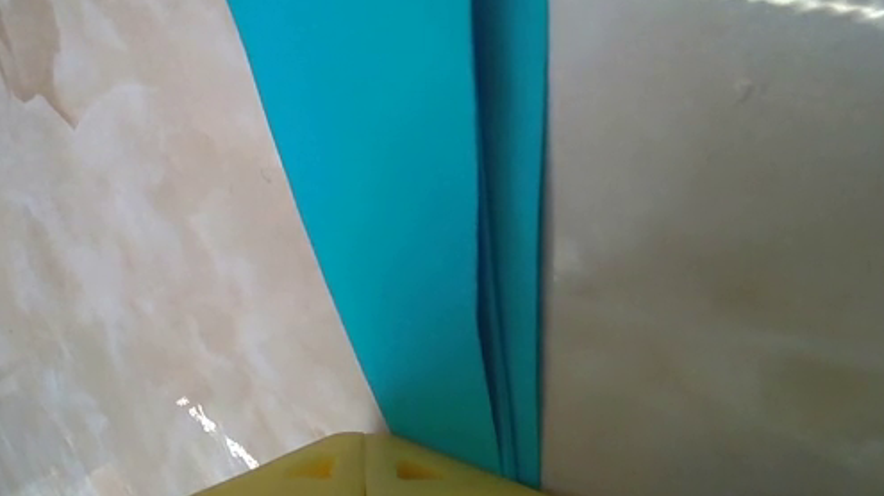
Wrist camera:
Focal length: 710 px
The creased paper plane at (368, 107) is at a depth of 3.0 in.
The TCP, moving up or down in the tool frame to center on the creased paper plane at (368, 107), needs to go 1.9 in up.
